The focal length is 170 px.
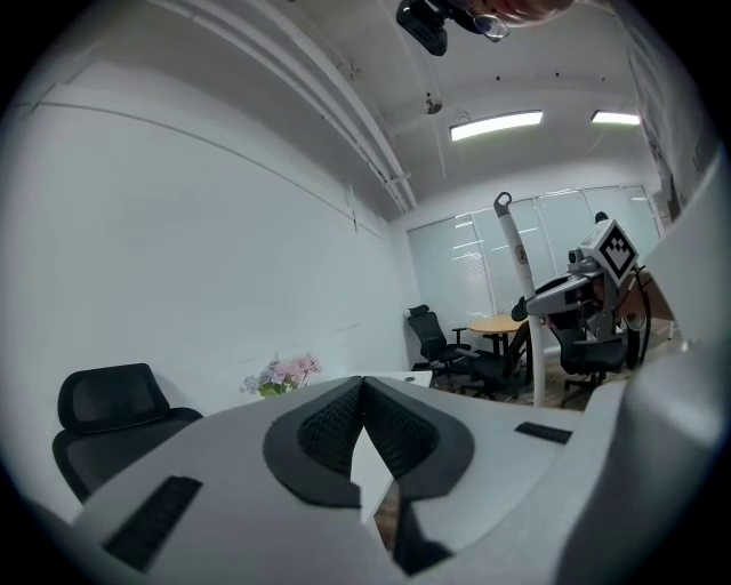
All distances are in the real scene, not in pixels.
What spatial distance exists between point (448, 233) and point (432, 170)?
4.175ft

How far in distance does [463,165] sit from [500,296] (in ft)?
7.672

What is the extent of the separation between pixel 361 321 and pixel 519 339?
1.288 m

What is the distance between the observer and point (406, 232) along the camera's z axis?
2852mm

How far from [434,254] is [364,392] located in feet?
9.467

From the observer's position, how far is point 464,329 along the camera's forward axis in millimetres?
2139

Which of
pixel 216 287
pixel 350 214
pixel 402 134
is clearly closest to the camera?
pixel 216 287

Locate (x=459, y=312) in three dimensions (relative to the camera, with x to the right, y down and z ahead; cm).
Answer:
(149.0, 30.6, 244.3)

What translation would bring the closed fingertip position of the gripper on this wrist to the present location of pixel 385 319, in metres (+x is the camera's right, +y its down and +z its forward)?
(0.252, 0.258, 1.866)

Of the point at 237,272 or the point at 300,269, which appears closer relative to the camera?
the point at 237,272

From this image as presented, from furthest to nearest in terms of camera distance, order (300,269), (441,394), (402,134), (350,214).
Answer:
(402,134) > (350,214) > (300,269) > (441,394)

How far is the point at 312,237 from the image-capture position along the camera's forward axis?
1147mm

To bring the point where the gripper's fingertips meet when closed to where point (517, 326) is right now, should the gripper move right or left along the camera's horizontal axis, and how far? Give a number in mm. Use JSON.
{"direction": "right", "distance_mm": 1540}

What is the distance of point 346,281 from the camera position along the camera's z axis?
1.429 meters

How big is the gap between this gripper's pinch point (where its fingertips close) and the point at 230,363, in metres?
0.728

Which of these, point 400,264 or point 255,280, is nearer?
point 255,280

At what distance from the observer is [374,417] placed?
0.091 m

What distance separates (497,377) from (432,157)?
3440 mm

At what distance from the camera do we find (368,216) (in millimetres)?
2204

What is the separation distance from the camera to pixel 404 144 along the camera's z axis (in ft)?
7.343

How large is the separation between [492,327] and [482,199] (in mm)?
2072

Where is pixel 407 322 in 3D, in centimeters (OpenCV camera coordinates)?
(69.9, 47.9, 265.9)

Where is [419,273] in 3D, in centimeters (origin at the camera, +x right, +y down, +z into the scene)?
(94.0, -31.7, 276.4)

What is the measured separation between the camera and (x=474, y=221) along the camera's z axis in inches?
91.99

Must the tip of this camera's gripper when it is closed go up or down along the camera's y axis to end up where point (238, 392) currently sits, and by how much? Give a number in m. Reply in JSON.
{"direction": "down", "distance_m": 0.348}

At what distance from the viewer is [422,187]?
2726 mm

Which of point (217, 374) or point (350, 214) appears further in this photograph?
point (350, 214)
